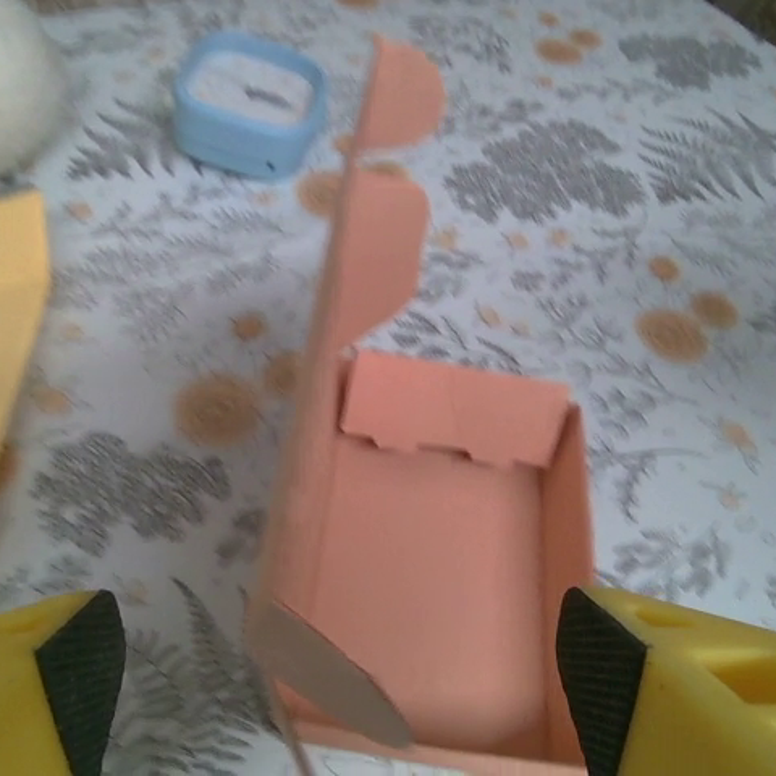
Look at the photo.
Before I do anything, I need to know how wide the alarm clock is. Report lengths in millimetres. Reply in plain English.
Edge to edge, the alarm clock spans 91 millimetres.

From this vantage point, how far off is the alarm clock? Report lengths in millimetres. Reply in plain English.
Seen from the camera, the alarm clock lies at a depth of 397 millimetres.

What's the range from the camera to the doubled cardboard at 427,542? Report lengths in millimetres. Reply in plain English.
From where the picture was taken, the doubled cardboard at 427,542 is about 277 millimetres away.

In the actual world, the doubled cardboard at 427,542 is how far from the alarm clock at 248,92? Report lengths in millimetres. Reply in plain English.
The doubled cardboard at 427,542 and the alarm clock at 248,92 sit about 297 millimetres from each other.

